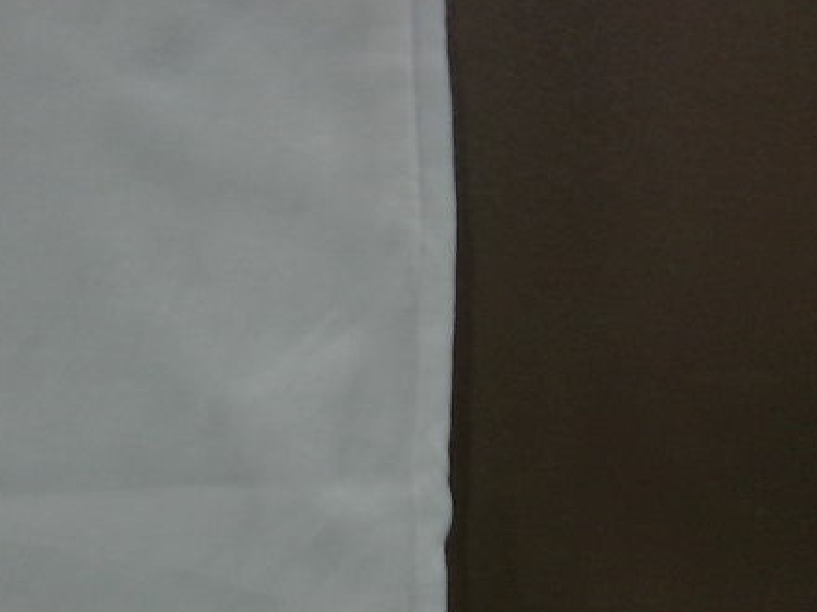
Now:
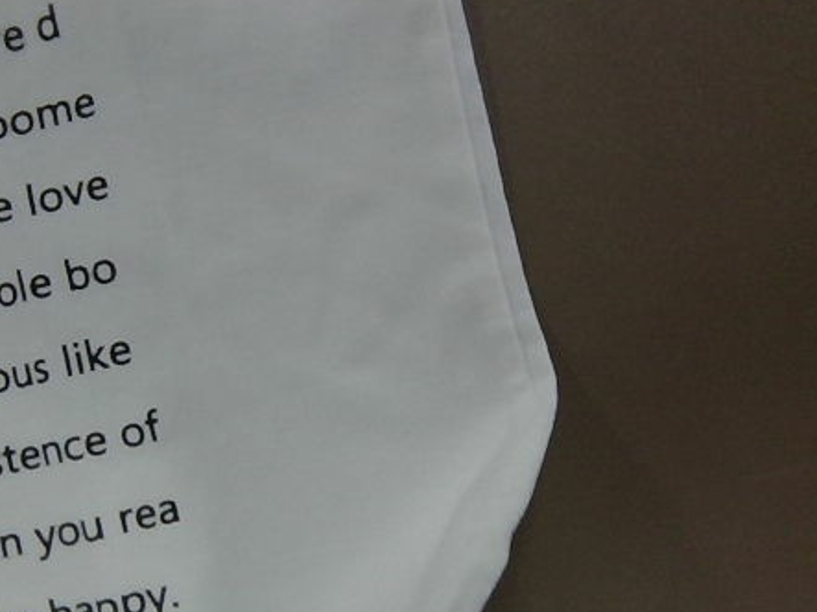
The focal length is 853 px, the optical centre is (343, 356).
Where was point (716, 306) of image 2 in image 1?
[706, 117]
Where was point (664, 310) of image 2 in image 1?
[634, 104]
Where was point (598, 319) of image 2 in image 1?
[537, 93]
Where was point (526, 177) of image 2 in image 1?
out of view
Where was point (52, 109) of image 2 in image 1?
out of view
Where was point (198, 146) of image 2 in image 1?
out of view
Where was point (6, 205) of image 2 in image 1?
out of view
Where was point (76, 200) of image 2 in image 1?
out of view
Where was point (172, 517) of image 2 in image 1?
out of view
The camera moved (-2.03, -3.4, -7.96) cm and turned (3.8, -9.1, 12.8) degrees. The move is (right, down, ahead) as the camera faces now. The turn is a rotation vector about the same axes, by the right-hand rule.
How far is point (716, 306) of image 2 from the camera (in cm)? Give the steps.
Match in image 1: (706, 117)
Lens distortion: small
Without the rotation = (706, 117) rotated by (-3.8, 9.1, -12.8) degrees = (806, 66)
Shift in y = 66 - 306 = -240 px
Pixels from centre = 66 - 356 = -290 px
Depth = (focal length × move down - pixels from centre × move ahead) / shift = (853 × (-3.4) - (-290) × (-7.96)) / (-240) = (-2900.2 - 2308.4) / (-240) = -5208.6 / (-240) = 21.7 cm
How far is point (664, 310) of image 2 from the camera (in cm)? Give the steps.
Match in image 1: (634, 104)
Lens distortion: small
Without the rotation = (634, 104) rotated by (-3.8, 9.1, -12.8) degrees = (725, 74)
Shift in y = 74 - 310 = -236 px
Pixels from centre = 74 - 356 = -282 px
Depth = (focal length × move down - pixels from centre × move ahead) / shift = (853 × (-3.4) - (-282) × (-7.96)) / (-236) = (-2900.2 - 2244.72) / (-236) = -5144.92 / (-236) = 21.8 cm
